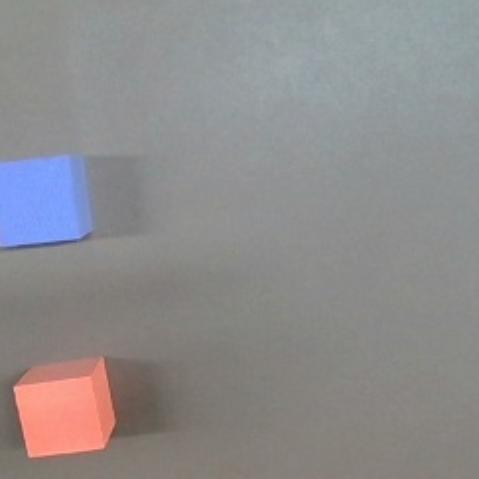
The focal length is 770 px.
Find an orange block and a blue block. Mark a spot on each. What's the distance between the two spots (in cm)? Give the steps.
Orange block: pixel (60, 399), depth ≈ 59.2 cm
Blue block: pixel (38, 194), depth ≈ 55.0 cm
Offset in the image plane ≈ 15.0 cm
Depth offset = 59.2 - 55.0 = 4.2 cm
Distance = √(offset in the image plane² + depth offset²) = √(15.0² + 4.2²) = 15.6 cm
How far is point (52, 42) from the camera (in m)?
0.579
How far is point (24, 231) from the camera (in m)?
0.557
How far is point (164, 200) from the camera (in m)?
0.607
